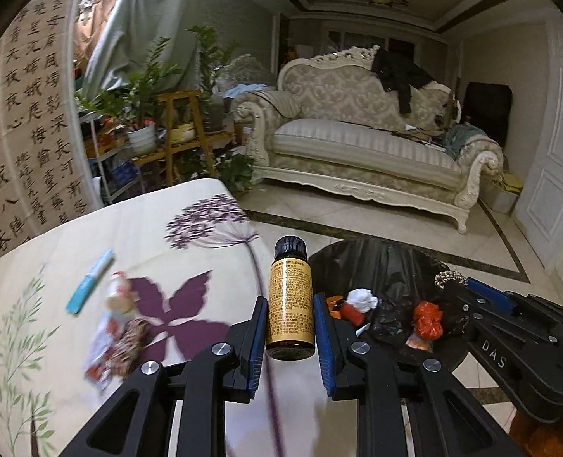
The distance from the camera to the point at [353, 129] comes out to 1.4 metres.
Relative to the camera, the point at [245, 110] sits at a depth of 1.4 metres.
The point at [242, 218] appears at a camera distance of 0.3 metres.
